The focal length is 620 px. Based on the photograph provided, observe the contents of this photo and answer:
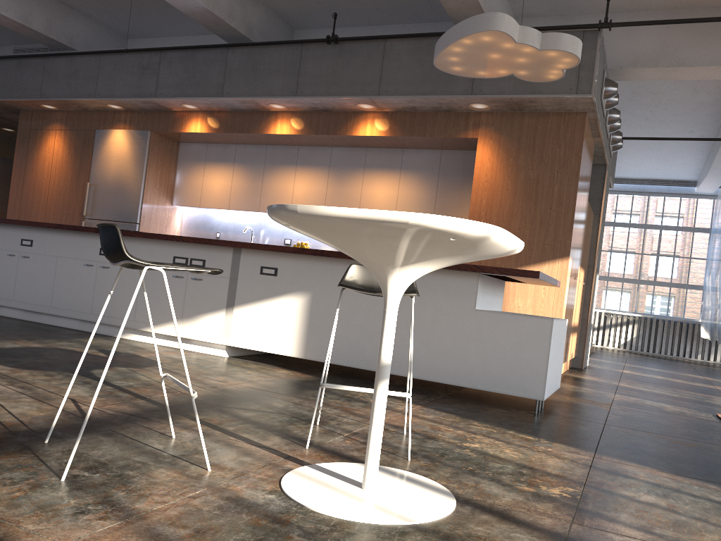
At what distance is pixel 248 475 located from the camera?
7.31ft

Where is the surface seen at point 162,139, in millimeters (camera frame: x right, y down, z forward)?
(-3057, -1977, 8503)

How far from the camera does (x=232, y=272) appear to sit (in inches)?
203

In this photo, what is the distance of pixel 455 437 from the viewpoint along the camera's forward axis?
324 centimetres

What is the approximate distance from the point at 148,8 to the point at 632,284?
37.9 feet

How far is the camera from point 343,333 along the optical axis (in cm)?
474

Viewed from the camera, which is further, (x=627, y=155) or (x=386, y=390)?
(x=627, y=155)

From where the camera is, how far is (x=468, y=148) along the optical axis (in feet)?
23.3

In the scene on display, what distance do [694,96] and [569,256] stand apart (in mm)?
4362

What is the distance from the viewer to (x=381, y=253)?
204 centimetres

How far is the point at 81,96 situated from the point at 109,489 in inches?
300

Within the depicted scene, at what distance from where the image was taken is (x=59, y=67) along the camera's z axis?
8.33m

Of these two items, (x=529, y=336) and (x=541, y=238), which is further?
(x=541, y=238)

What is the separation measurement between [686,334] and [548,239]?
30.4 ft

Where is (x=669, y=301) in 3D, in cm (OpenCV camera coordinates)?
(647, 39, 1429)

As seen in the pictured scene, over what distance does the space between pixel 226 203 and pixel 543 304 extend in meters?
4.53

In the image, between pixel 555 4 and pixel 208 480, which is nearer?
pixel 208 480

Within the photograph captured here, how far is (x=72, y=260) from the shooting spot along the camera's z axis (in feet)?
19.1

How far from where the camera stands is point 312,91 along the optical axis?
6.83 m

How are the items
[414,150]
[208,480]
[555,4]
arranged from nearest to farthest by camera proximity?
[208,480]
[555,4]
[414,150]

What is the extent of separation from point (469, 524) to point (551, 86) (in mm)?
4839

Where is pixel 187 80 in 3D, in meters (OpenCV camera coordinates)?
(-2.40, -2.45, 7.50)

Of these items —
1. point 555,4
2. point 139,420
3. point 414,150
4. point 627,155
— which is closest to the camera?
point 139,420
